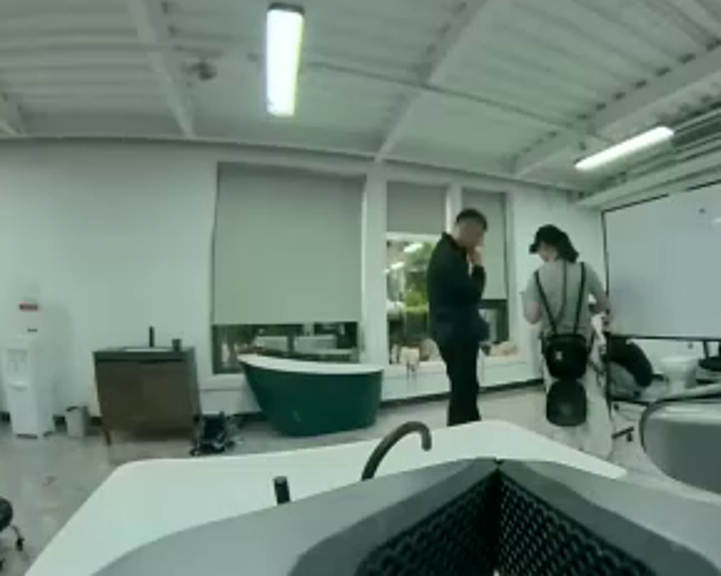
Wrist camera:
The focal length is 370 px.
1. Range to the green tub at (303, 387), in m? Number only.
3.20
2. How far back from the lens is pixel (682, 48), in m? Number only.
1.70
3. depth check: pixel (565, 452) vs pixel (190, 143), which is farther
pixel (190, 143)
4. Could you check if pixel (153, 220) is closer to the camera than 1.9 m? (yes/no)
No.
